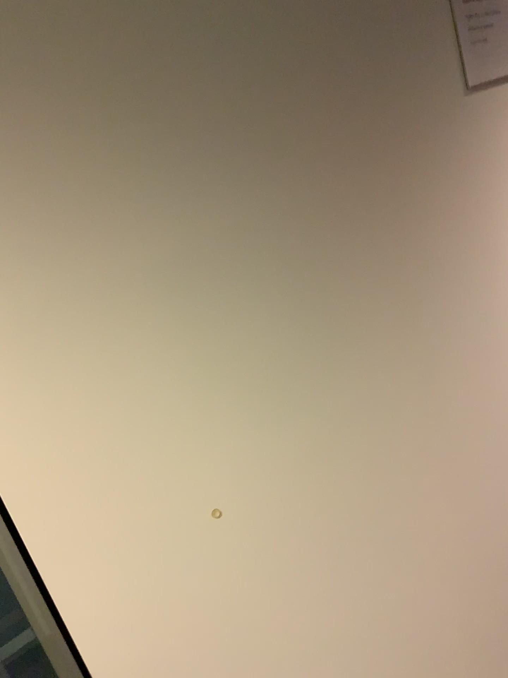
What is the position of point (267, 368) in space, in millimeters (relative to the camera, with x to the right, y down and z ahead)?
(21, 53, 823)

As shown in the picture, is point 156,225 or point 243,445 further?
point 243,445

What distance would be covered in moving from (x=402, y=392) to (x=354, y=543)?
0.88 feet

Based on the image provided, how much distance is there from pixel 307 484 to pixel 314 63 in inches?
25.3

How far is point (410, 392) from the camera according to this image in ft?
3.31

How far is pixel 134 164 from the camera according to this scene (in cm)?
69

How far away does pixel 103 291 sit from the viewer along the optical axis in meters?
0.68

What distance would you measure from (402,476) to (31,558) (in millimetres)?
633

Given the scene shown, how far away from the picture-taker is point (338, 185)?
888 mm

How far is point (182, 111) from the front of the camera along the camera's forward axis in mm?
723

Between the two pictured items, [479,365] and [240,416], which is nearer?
[240,416]

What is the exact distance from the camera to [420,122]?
994 millimetres

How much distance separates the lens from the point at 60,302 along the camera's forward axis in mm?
649

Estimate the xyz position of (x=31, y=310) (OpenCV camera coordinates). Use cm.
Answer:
(-25, -2, 63)

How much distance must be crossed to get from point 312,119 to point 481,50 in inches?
18.5

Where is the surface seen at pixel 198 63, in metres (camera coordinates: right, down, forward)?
(-0.07, -0.35, 0.73)

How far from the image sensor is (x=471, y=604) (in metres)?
1.16

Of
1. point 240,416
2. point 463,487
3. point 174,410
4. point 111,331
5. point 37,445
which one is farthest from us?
point 463,487

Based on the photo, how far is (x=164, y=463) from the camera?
733 millimetres

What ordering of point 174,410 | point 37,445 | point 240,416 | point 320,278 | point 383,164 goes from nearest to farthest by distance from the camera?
point 37,445, point 174,410, point 240,416, point 320,278, point 383,164

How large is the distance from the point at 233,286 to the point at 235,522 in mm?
334

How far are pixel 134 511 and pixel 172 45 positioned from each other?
590 millimetres

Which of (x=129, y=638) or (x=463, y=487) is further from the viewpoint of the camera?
(x=463, y=487)
